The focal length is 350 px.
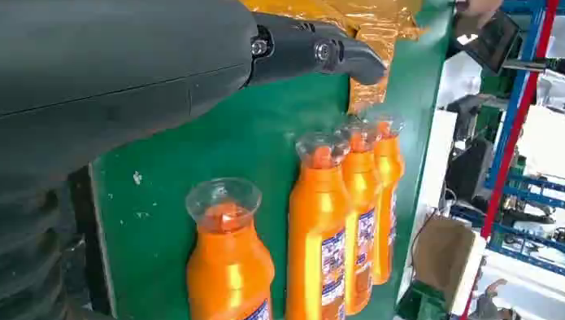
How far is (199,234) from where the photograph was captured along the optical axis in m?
0.291

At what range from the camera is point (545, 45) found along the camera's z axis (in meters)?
1.648

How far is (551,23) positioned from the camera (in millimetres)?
1608

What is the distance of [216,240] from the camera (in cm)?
28.4

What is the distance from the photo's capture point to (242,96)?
1.056 feet

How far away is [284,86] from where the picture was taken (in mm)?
365

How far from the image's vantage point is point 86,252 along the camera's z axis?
26.7cm

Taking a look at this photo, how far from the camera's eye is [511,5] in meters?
1.723

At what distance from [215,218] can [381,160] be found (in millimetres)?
295

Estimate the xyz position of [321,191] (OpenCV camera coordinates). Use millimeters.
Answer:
(44, 36, 393)

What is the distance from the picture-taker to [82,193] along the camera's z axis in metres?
0.241

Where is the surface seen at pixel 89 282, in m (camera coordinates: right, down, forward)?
(-0.151, 0.096, 0.277)

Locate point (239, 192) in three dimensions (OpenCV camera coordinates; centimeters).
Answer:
(-3.6, 2.8, 29.9)
